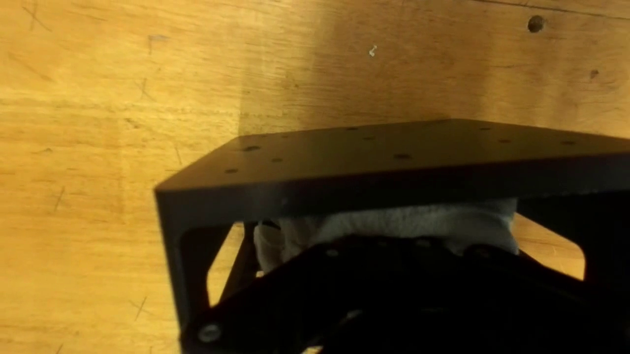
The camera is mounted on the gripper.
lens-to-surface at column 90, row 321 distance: 241mm
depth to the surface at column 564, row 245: 243mm
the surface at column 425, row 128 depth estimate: 186mm
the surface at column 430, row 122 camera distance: 213mm
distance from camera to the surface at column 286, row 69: 211mm
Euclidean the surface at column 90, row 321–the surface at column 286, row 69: 210mm
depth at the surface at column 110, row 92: 210mm
